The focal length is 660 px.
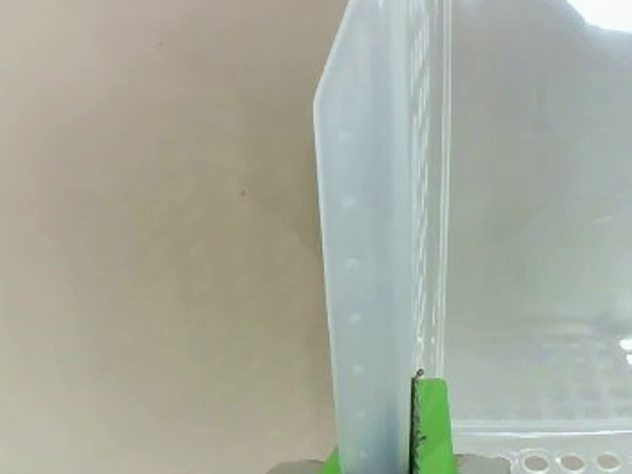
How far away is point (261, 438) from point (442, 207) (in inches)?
4.89

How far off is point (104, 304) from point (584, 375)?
179 mm

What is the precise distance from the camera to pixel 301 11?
18.0 centimetres

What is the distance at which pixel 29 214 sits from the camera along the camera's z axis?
0.771ft

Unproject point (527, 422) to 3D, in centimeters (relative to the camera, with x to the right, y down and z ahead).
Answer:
(7.5, 6.7, 22.1)

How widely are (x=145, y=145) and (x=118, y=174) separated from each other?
0.64 inches

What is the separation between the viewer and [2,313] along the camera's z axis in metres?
0.262

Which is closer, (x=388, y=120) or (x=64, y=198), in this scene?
(x=388, y=120)

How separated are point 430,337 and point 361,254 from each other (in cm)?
11.5

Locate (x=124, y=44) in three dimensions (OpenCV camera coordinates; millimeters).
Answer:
(-62, -60, 196)

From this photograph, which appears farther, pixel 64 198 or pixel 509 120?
pixel 64 198

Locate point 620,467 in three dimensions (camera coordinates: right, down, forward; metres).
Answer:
(0.104, 0.081, 0.201)

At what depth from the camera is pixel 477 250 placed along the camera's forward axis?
199 millimetres

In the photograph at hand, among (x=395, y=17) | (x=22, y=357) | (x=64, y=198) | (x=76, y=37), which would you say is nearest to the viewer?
(x=395, y=17)

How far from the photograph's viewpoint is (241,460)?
0.263 meters

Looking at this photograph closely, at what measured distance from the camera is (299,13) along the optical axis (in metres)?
0.180

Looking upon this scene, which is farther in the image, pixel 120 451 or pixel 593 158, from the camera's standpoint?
pixel 120 451

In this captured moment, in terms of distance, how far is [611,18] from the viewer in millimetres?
160

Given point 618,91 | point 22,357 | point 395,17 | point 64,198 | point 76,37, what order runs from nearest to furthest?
1. point 395,17
2. point 618,91
3. point 76,37
4. point 64,198
5. point 22,357

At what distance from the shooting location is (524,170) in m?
0.185

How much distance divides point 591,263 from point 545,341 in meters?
0.032

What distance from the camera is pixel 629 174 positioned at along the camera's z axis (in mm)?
178

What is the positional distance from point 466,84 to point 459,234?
4.7cm
